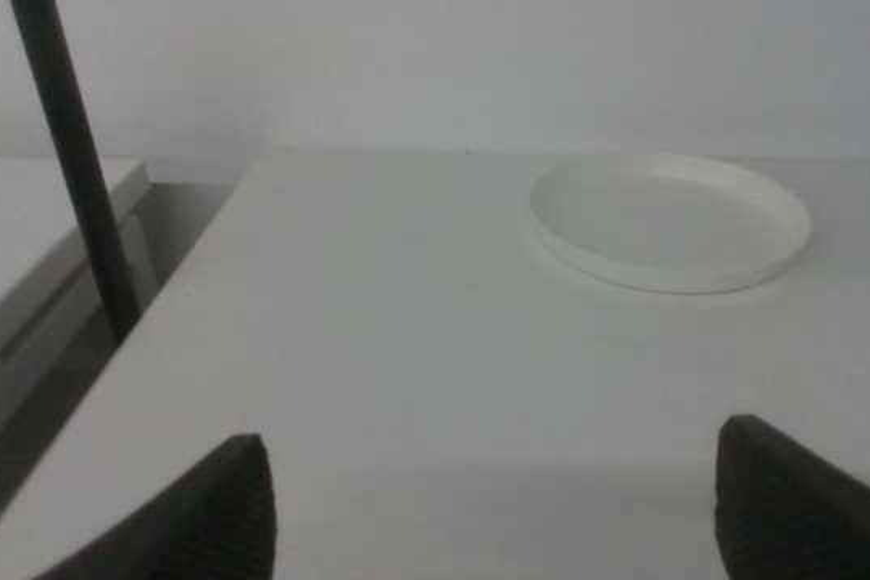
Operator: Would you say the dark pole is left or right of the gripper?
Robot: In the photo, the dark pole is found to the left of the gripper.
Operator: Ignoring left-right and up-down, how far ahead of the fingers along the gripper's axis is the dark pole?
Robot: The forward distance from the fingertips along the tool axis to the dark pole is 312 mm.
